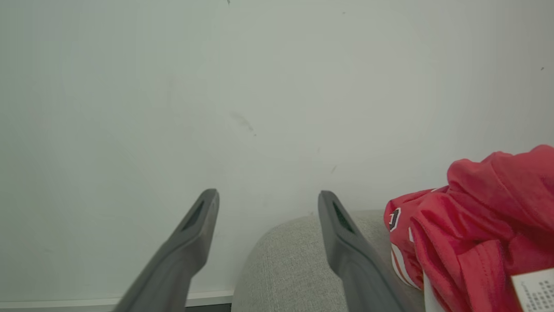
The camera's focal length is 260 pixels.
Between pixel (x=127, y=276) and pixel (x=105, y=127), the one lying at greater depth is pixel (x=127, y=276).
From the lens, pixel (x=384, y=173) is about 47.5 cm away.
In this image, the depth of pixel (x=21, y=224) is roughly 39.3 cm.
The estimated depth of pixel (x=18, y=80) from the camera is 33.1 cm.
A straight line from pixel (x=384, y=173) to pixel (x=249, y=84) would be 28.9 cm long.
